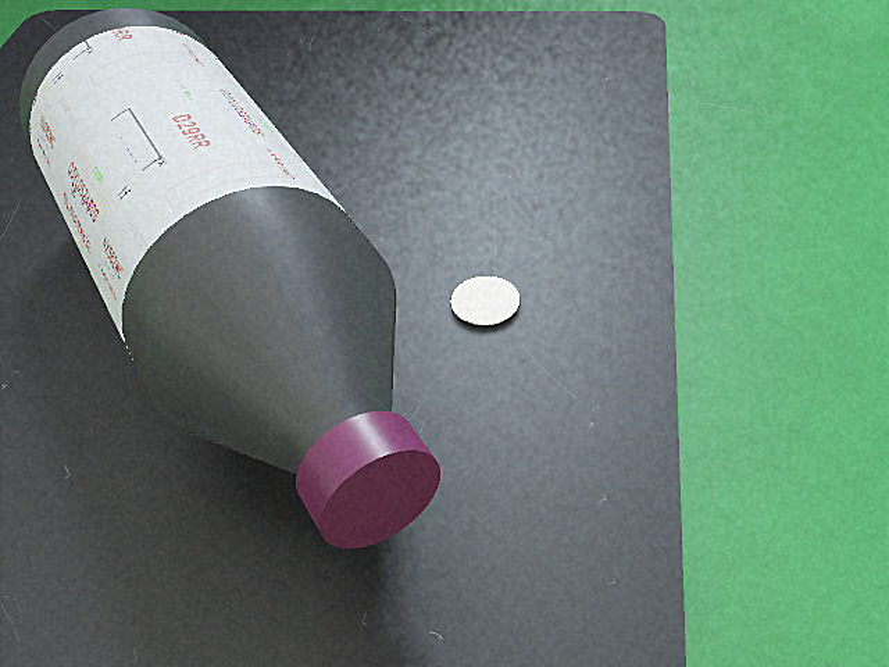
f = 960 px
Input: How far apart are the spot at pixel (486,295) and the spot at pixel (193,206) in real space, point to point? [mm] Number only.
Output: 102
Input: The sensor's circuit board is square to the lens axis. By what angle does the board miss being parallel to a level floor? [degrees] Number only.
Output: 44
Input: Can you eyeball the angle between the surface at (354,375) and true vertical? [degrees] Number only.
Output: 49
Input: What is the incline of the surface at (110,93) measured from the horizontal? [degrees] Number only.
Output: 15
